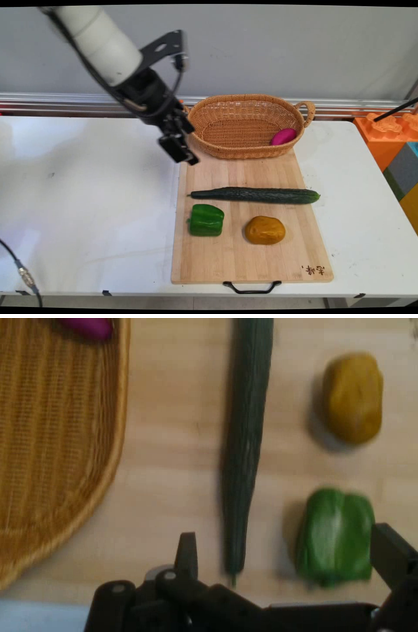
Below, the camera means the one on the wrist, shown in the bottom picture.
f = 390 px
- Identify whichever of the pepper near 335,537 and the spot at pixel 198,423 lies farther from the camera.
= spot at pixel 198,423
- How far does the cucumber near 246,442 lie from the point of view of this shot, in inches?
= 15.5
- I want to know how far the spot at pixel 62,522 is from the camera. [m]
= 0.380
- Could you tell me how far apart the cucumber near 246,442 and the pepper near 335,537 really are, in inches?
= 4.8
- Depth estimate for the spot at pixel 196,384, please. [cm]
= 43.8
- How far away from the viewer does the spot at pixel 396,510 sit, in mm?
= 406
